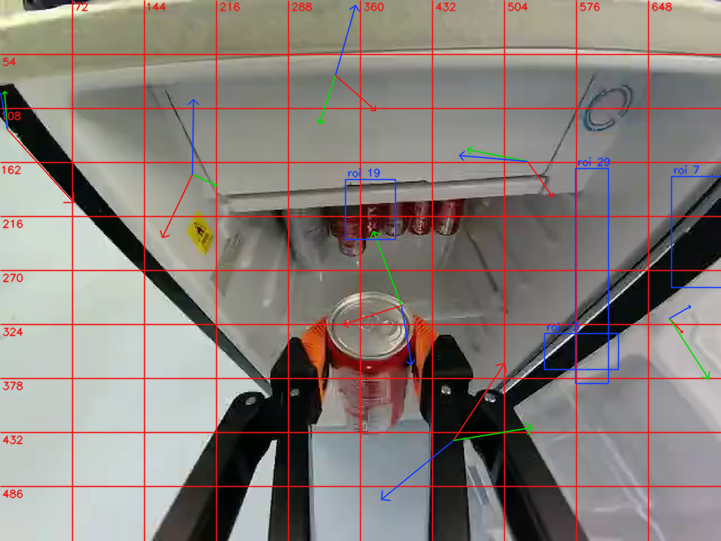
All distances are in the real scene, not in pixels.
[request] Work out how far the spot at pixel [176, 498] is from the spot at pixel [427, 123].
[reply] Roughly 26.1 centimeters in a straight line.
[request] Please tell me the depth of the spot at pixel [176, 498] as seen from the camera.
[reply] About 8.5 centimeters from the camera.
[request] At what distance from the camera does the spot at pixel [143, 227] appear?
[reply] Around 18.4 centimeters.
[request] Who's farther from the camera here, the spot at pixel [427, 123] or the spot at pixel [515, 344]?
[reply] The spot at pixel [515, 344] is further away.
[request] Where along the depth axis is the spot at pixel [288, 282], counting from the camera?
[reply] It's about 50.1 centimeters away.
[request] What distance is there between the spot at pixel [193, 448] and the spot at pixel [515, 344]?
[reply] It's about 82.0 centimeters.
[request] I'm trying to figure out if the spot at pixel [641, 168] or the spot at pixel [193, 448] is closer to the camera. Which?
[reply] The spot at pixel [641, 168] is in front.
